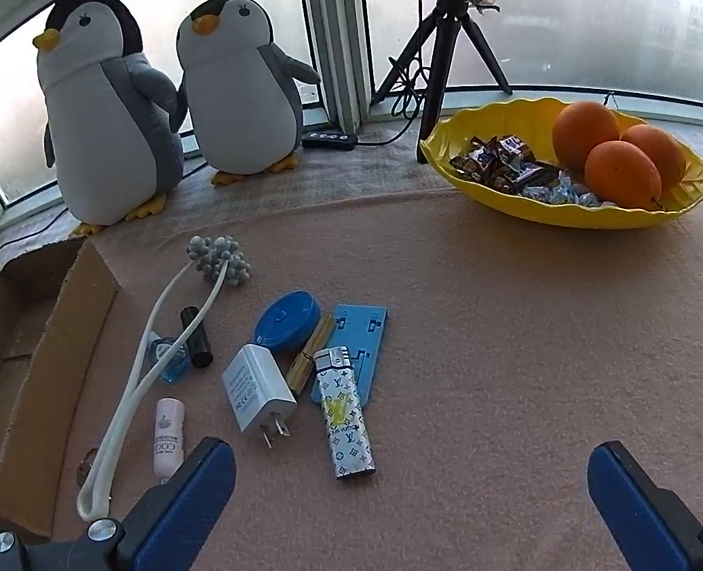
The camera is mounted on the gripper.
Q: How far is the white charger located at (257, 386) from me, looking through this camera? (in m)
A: about 0.233 meters
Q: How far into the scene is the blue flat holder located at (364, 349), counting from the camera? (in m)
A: about 0.270 meters
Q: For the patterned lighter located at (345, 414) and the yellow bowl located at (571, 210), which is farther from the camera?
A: the yellow bowl
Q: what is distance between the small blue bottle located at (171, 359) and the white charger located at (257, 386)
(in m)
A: about 0.088 meters
